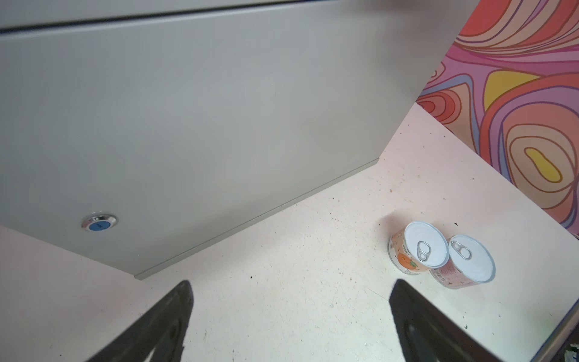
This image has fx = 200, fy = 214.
The point at [90, 314] appears at a camera distance of 30.2 cm.
The Euclidean distance from the point at [413, 114] to the point at [224, 125] measures 64.1 cm.
The estimated depth of the point at [413, 114] from the camera is 63.4 cm.
The point at [69, 192] is at a depth of 16.6 cm.
From where the picture was taken, the point at [224, 125] is about 19.5 cm away.
In the depth comparison of the point at [94, 329] and the point at [465, 37], the closer one is the point at [94, 329].
The Euclidean distance from the point at [283, 45] to the point at [69, 192] measures 20.9 cm.
The camera sees the point at [283, 45] at a depth of 16.6 cm.
